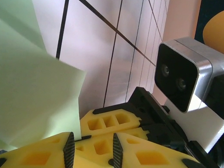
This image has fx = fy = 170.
Check: the paper near x=5, y=81 lies to the left of the end effector?
=> Yes
Quick one: depth of the paper near x=5, y=81?
=> 8.1 cm
